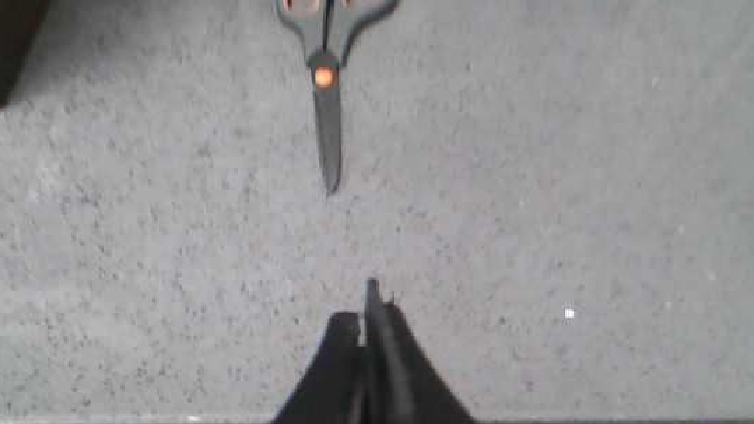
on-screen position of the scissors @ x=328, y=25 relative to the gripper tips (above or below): above
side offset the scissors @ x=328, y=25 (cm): 2.4 to the left
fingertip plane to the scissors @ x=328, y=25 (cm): 33.7
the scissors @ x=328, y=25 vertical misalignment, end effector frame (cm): 0.7 up
